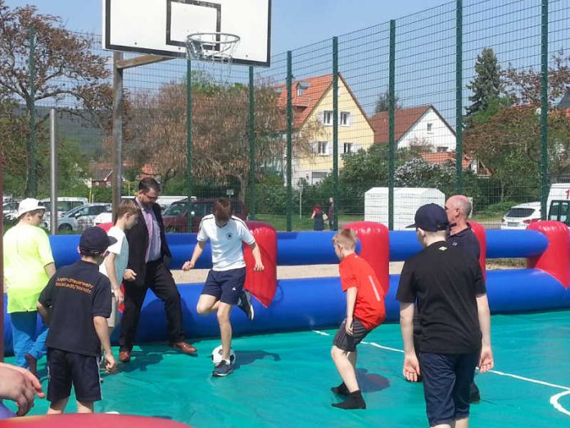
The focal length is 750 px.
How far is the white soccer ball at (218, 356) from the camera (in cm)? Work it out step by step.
Endpoints: (211, 355), (235, 355)
Real size ≈ 23.8 cm
Size in the image = 235 - 211 = 24 px
Distance from the camera = focal length * real size / size in the image = 750 * 23.8 / 24 = 743.8 cm
